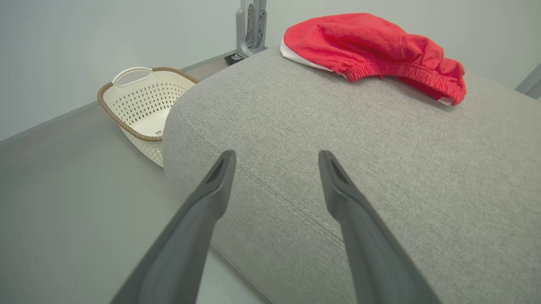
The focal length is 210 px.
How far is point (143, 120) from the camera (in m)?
0.66
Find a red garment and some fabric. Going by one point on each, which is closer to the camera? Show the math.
Red garment: pixel (353, 43), depth ≈ 28.6 cm
Fabric: pixel (440, 161), depth ≈ 20.3 cm
Compare the depths: 20.3 < 28.6
Answer: fabric
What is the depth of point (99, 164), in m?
0.49
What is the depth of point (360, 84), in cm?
28.1
